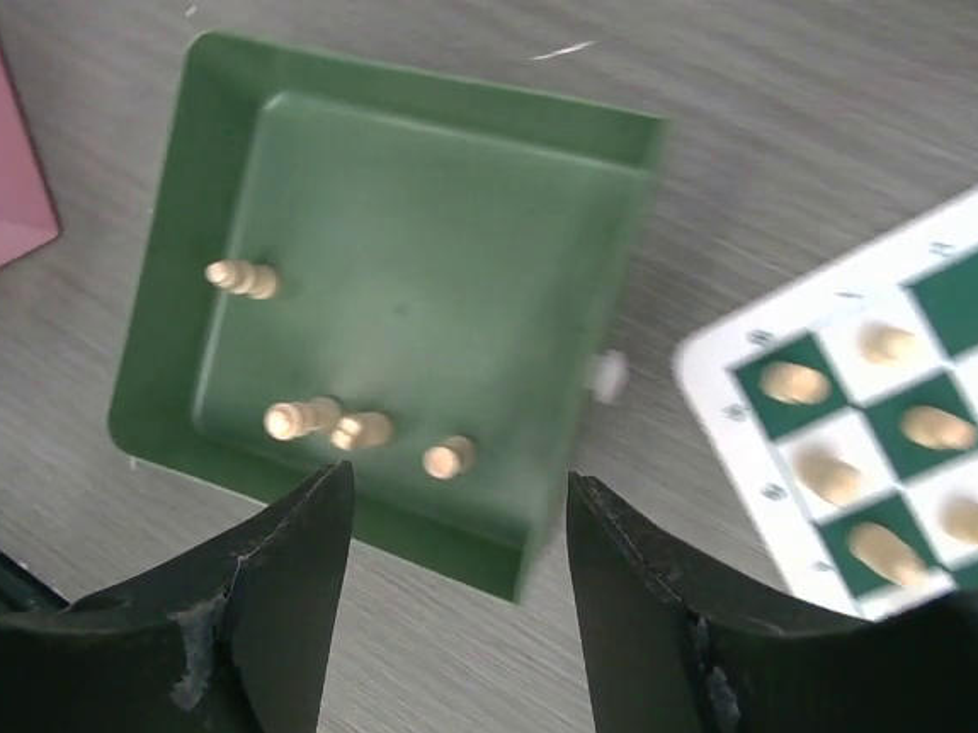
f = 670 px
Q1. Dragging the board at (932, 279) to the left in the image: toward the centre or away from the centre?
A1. Toward the centre

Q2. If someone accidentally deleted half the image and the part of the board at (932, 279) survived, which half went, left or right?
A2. Left

